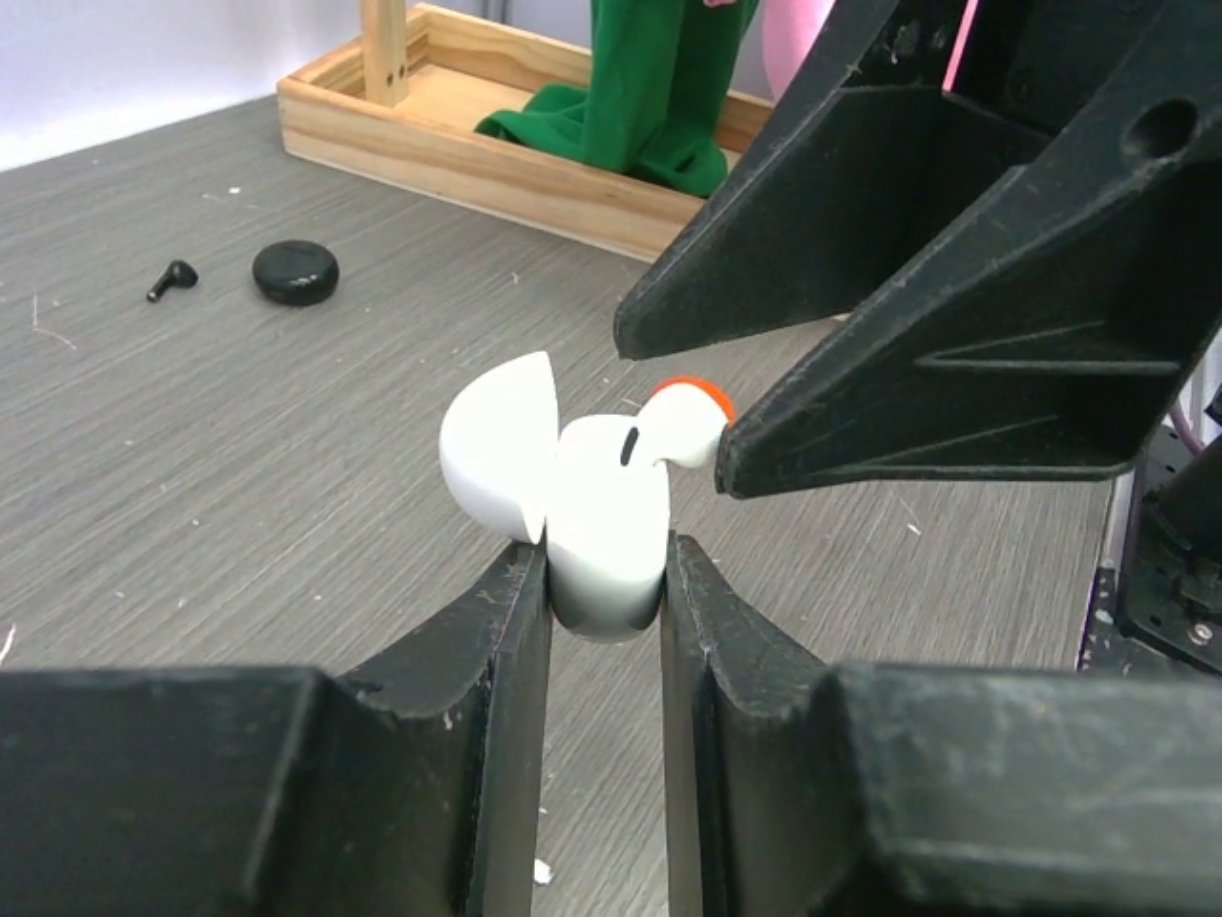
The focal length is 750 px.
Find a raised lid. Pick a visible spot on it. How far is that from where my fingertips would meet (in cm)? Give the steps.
Where the fingertips would meet: at (599, 546), depth ≈ 14.9 cm
Raised lid: at (497, 449), depth ≈ 11.9 cm
Ahead = object depth - fingertip depth = 11.9 - 14.9 = -3.0 cm
Right of the fingertips ≈ -1.6 cm
Down from the fingertips ≈ -1.9 cm
Straight-line distance = √(ahead² + right² + down²) = √((-3.0)² + (-1.6)² + (-1.9)²) = 3.9 cm
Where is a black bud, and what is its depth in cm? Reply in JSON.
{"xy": [172, 279], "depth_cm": 43.7}
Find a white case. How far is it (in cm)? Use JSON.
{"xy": [608, 545], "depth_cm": 11.8}
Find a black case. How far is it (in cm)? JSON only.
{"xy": [296, 272], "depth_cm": 44.1}
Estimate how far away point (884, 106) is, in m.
0.152
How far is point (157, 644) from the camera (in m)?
0.294
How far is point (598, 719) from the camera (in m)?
0.305
